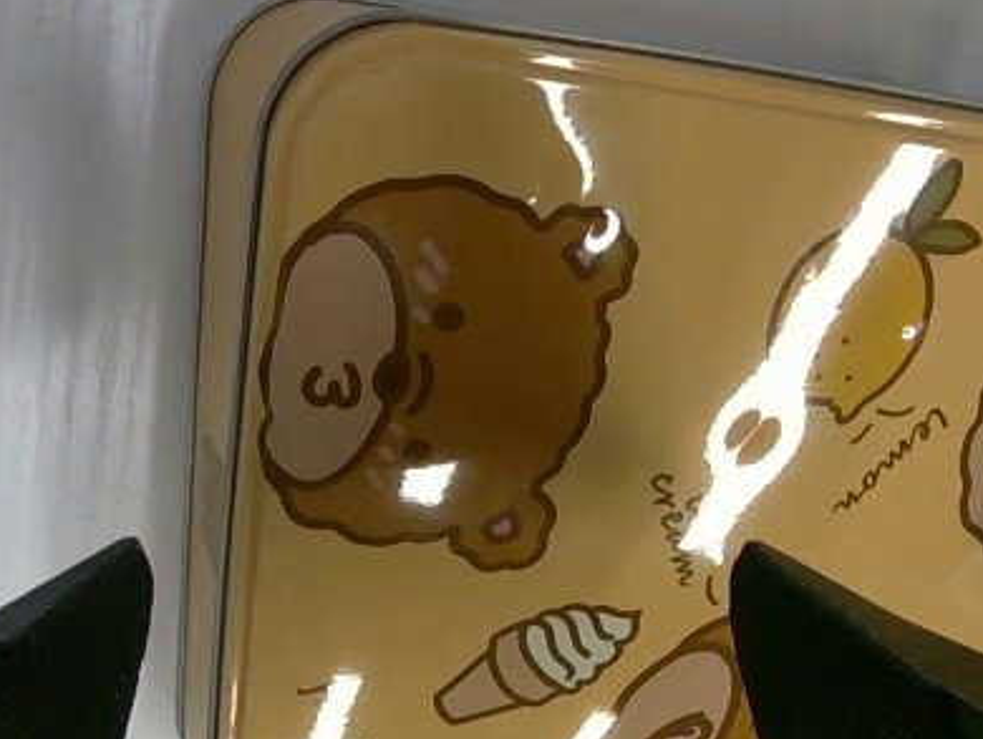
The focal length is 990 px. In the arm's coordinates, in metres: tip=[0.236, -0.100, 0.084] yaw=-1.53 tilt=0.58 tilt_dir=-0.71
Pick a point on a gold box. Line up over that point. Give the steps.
Gold box: at (225, 397)
Going straight down, the gripper lands at: (417, 543)
Offset right in the picture: about -0.024 m
Offset up in the picture: about 0.022 m
Picture right, in the arm's axes = (cos(yaw), sin(yaw)) = (cos(-1.53), sin(-1.53)) = (0.041, -0.999)
Picture up, in the arm's axes = (-sin(yaw), cos(yaw)) = (0.999, 0.041)
Move = offset right * picture right + offset up * picture up = -0.024 * (0.041, -0.999) + 0.022 * (0.999, 0.041) = (0.021, 0.025) m
New position = tip + move = (0.236, -0.100) + (0.021, 0.025) = (0.257, -0.075) m
Length of the move = sqrt(0.021^2 + 0.025^2) = 0.033 m
Lined up before the move (within 0.02 m)? 0.033 >= 0.02, so no
